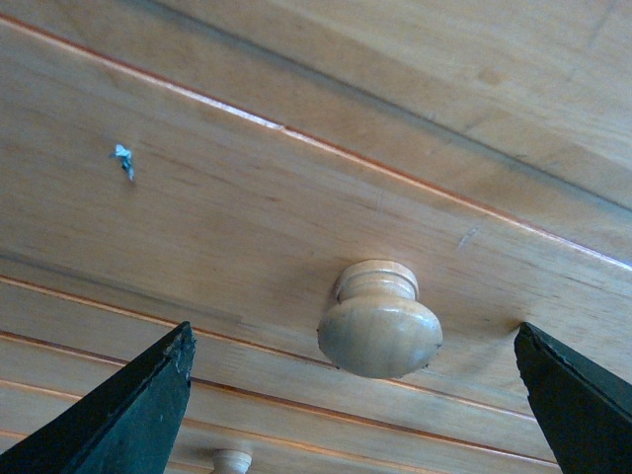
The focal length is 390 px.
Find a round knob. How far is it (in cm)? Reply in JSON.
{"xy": [378, 335], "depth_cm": 7.8}
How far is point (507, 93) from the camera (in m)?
0.061
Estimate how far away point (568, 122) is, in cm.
6.3
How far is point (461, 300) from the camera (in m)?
0.097
